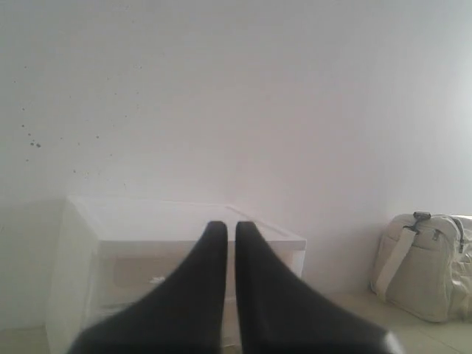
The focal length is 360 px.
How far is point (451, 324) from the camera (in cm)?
93.5
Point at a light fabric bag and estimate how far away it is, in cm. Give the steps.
Position in the image: (422, 274)
Opposite edges: (421, 212), (421, 318)
Span in pixels = 318 − 212 = 106 px
Actual span ≈ 27.4 cm
Depth = focal length × actual span ÷ span in pixels = 360 × 27.4 ÷ 106 = 93.1 cm
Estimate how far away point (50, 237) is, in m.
0.634
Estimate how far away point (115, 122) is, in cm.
65.3
